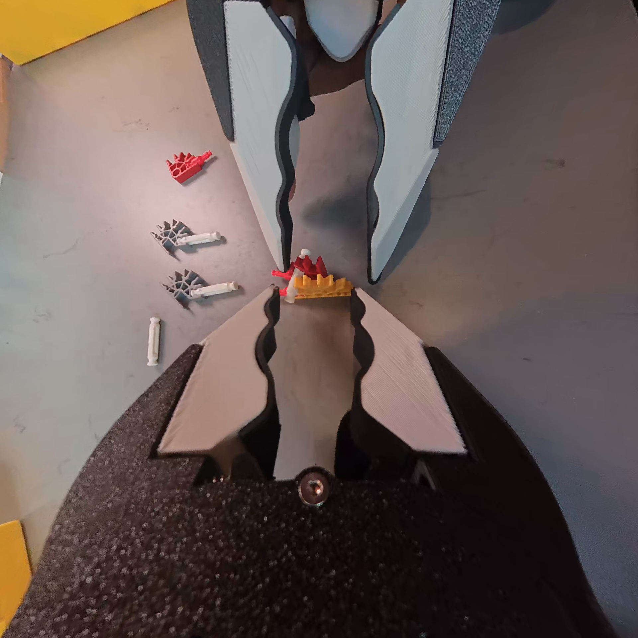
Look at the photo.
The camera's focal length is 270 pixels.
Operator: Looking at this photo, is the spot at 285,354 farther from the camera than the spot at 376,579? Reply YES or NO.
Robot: YES.
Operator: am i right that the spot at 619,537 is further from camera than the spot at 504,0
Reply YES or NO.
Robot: NO.
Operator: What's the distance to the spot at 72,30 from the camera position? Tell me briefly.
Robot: Estimated at 296 millimetres.
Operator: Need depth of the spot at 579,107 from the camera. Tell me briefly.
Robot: 145 millimetres.
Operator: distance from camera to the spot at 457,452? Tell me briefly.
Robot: Approximately 63 millimetres.
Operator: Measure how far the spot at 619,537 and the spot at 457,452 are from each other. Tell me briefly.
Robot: 112 millimetres or so.
